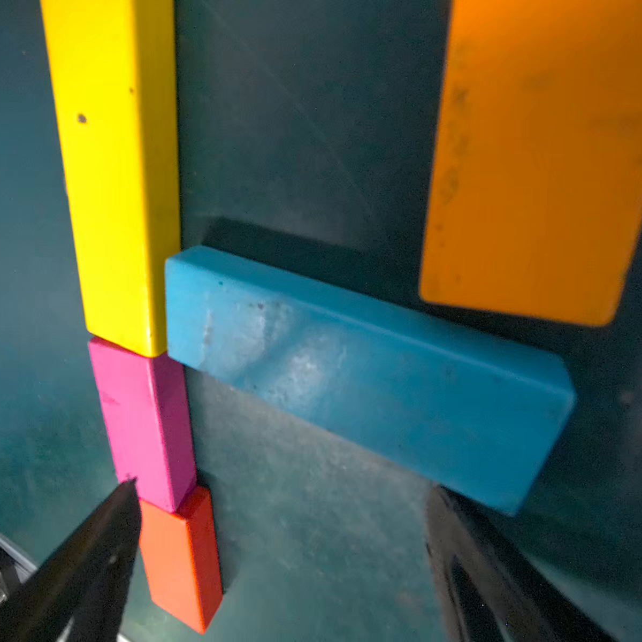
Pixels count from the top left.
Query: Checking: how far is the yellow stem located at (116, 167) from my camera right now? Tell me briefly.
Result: Depth: 9.3 centimeters.
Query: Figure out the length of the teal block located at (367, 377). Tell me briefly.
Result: Looks like 9.0 centimeters.
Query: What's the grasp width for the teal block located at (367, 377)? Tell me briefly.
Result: Maybe 3.8 centimeters.
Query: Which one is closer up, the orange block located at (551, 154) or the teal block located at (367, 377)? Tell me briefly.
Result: The orange block is closer to the camera.
